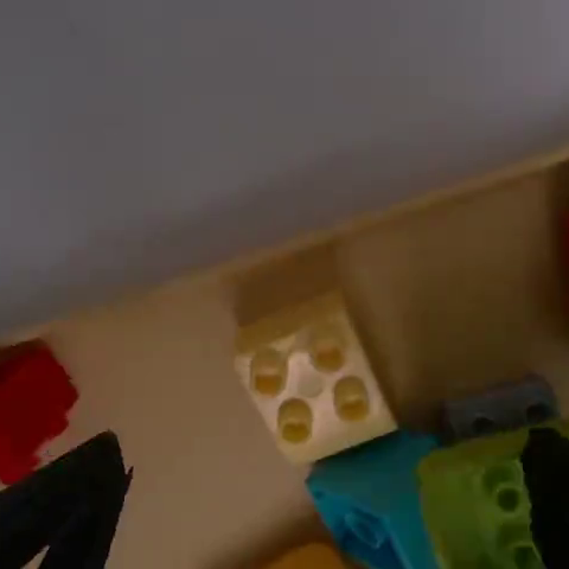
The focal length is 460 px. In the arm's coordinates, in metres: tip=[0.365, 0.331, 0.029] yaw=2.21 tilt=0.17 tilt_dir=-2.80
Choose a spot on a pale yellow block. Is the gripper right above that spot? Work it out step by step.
Pale yellow block: at (312, 377)
Where the gripper would land: (320, 386)
Error right in the picture ≈ -0.003 m
Error up in the picture ≈ 0.003 m
Picture right, in the arm's axes = (cos(yaw), sin(yaw)) = (cos(2.21), sin(2.21)) = (-0.597, 0.803)
Picture up, in the arm's axes = (-sin(yaw), cos(yaw)) = (-0.803, -0.597)
Move = error right * picture right + error up * picture up = -0.003 * (-0.597, 0.803) + 0.003 * (-0.803, -0.597) = (-0.001, -0.004) m
Target = tip + move = (0.365, 0.331) + (-0.001, -0.004) = (0.364, 0.327) m
Length of the move = sqrt((-0.001)^2 + (-0.004)^2) = 0.004 m
Lined up (within 0.02 m)? 0.004 < 0.02, so yes
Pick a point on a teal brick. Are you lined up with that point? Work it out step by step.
Teal brick: at (373, 504)
Where the gripper would land: (320, 386)
Error right in the picture ≈ 0.014 m
Error up in the picture ≈ -0.032 m
Picture right, in the arm's axes = (cos(yaw), sin(yaw)) = (cos(2.21), sin(2.21)) = (-0.597, 0.803)
Picture up, in the arm's axes = (-sin(yaw), cos(yaw)) = (-0.803, -0.597)
Move = error right * picture right + error up * picture up = 0.014 * (-0.597, 0.803) + (-0.032) * (-0.803, -0.597) = (0.017, 0.030) m
Target = tip + move = (0.365, 0.331) + (0.017, 0.030) = (0.382, 0.361) m
Length of the move = sqrt(0.017^2 + 0.030^2) = 0.034 m
Lined up (within 0.02 m)? 0.034 >= 0.02, so no
